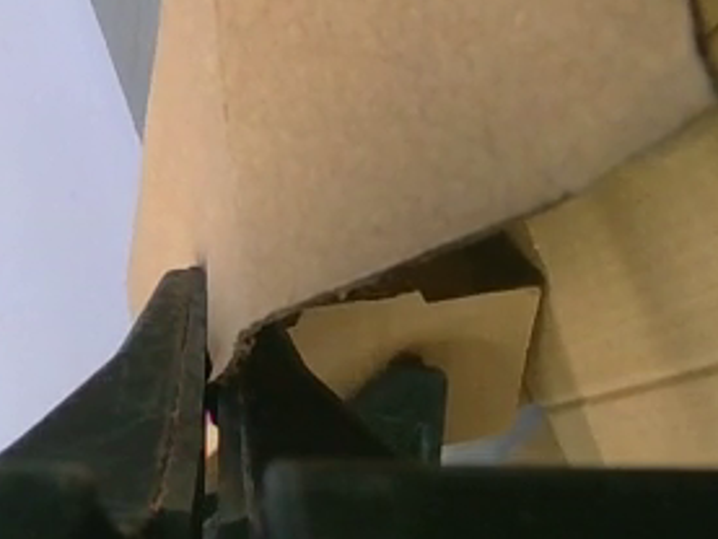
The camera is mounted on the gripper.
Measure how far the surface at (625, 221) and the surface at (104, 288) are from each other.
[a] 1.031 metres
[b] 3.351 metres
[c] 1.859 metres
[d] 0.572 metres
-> d
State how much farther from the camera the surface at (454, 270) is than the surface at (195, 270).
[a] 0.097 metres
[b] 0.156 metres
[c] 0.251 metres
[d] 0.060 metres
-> a
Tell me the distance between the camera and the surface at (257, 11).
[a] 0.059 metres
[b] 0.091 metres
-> b
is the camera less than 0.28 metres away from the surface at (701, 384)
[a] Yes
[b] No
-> a
